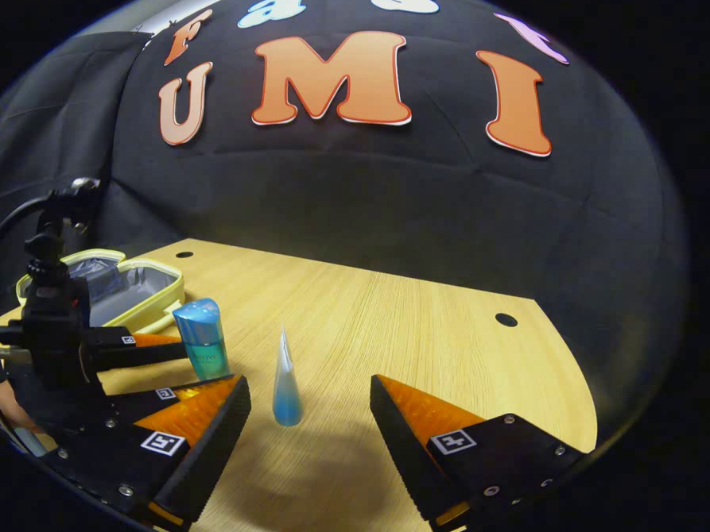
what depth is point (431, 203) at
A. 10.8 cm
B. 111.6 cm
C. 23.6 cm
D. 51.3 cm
D

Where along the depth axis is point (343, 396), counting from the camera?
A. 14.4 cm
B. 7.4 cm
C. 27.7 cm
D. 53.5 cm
C

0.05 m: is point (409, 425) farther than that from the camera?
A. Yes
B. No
A

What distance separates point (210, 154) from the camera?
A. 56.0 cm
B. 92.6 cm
A

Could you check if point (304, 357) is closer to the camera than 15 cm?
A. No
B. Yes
A

